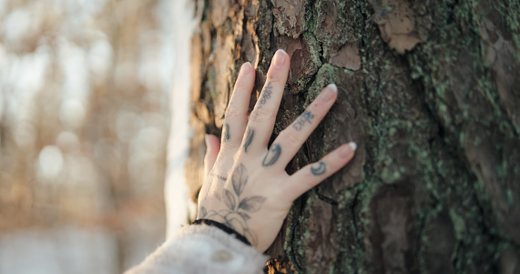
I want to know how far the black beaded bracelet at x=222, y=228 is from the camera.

Measured from the camera, the black beaded bracelet at x=222, y=228 is 36.2 cm away.

